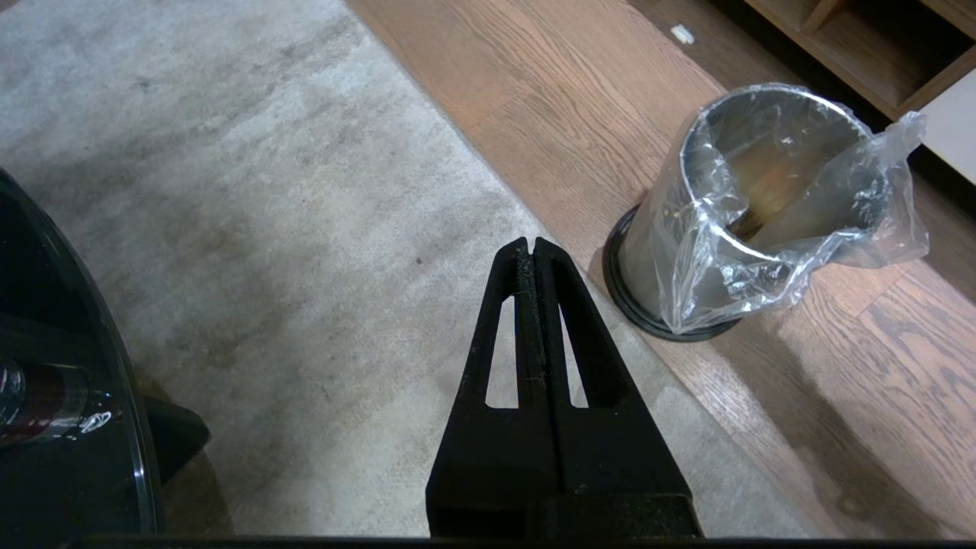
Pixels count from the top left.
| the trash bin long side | 39.6 centimetres |
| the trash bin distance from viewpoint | 59.3 centimetres |
